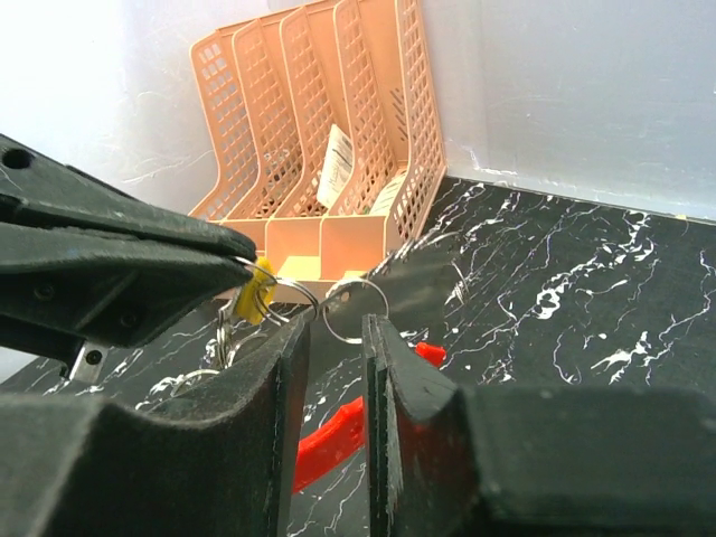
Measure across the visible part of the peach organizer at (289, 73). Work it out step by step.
True size: about 35.5 cm
Edge pixels: (214, 148), (443, 148)
Apparent size = 443 - 214 = 229 px
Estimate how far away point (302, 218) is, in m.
0.533
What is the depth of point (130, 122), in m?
0.664
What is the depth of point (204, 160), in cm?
76.0
